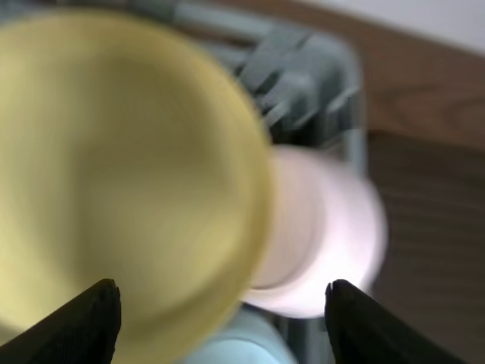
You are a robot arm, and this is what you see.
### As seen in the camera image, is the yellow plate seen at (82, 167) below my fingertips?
no

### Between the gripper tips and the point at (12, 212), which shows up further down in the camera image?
the gripper tips

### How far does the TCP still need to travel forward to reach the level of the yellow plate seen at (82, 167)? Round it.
approx. 9 centimeters

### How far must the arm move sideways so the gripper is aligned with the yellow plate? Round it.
7 centimeters to the left

